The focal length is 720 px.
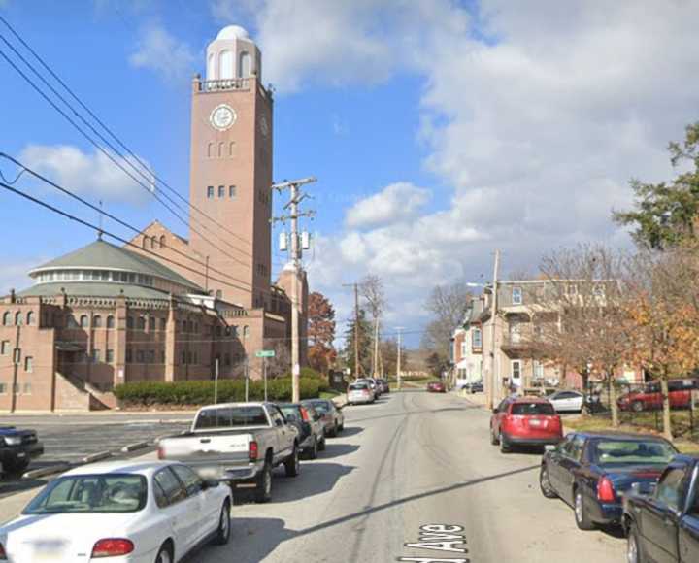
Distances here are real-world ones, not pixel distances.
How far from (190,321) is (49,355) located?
14433 mm

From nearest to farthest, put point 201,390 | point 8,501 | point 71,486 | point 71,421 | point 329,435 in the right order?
point 71,486 < point 8,501 < point 329,435 < point 71,421 < point 201,390

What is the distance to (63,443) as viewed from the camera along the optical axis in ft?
87.0

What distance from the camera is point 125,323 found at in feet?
193

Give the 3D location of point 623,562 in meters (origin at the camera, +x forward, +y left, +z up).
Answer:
(8.52, -3.24, -3.32)

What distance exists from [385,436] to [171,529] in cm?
1967

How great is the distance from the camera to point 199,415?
47.5 ft

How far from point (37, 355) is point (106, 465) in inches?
2013

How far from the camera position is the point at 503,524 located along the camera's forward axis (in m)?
10.7

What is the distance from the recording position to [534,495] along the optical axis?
44.0 feet

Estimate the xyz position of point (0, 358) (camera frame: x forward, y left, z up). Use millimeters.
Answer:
(54469, 26339, -5825)

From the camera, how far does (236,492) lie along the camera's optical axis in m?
13.0

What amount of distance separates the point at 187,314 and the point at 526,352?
117 feet

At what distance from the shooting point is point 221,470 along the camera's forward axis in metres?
12.1

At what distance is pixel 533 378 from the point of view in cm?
5600

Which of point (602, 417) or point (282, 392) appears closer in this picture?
point (602, 417)

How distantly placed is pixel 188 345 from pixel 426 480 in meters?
53.3

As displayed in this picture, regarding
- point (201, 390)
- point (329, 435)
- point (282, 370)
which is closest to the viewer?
point (329, 435)

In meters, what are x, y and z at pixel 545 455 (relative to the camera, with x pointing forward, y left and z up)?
(13.36, -3.62, -3.23)

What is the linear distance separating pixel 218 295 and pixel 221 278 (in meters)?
2.05

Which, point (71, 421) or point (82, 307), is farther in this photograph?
point (82, 307)

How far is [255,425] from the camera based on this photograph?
14.2 meters

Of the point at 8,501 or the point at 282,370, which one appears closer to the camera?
the point at 8,501
